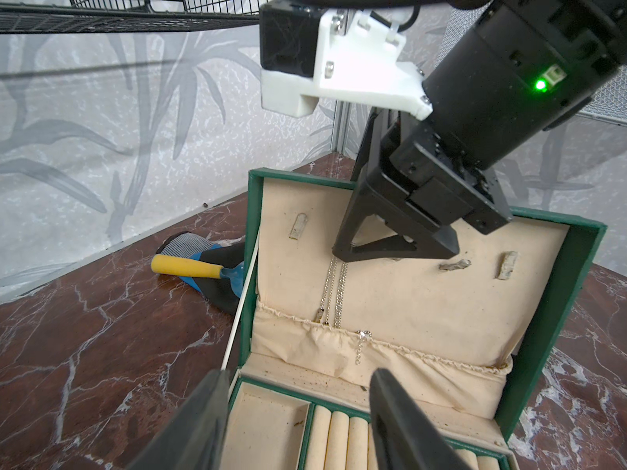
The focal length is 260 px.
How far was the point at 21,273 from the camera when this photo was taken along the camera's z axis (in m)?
0.35

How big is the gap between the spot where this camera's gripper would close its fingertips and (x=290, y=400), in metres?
0.15

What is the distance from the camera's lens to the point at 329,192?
19.7 centimetres

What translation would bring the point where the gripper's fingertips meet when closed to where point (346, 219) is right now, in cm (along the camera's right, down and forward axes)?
(2.6, -5.9, 7.0)

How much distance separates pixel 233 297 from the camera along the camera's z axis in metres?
0.33

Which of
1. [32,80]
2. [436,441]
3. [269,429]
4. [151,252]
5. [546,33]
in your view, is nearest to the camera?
[436,441]

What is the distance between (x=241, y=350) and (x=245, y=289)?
0.196 ft

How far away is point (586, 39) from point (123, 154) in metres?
0.49

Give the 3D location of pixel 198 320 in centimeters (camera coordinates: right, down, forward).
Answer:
(-14.6, 10.1, 32.5)

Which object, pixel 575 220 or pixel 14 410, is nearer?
pixel 575 220

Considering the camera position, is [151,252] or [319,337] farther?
[151,252]

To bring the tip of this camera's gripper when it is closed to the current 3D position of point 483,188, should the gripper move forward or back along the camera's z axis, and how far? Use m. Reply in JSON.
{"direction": "forward", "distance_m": 0.038}

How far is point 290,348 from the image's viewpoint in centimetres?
23.7

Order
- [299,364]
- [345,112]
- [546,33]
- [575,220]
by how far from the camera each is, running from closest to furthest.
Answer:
[546,33] < [575,220] < [299,364] < [345,112]

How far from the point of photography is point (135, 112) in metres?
0.38

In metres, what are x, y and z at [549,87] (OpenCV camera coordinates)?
(0.094, -0.056, 0.112)

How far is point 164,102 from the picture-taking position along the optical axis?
0.40m

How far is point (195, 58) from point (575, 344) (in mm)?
660

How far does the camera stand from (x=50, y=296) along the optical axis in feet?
1.06

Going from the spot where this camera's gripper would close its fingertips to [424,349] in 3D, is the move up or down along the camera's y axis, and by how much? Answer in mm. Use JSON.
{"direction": "down", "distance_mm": 38}

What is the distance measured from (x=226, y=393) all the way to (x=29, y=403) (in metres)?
0.30

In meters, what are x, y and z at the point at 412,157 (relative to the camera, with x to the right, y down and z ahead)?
(0.044, -0.032, 0.120)

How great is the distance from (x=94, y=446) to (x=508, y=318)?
362 mm

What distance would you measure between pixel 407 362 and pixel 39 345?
39.2 centimetres

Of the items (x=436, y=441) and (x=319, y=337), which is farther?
(x=319, y=337)

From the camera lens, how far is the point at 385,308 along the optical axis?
8.56 inches

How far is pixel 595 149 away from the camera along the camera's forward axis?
19.03 inches
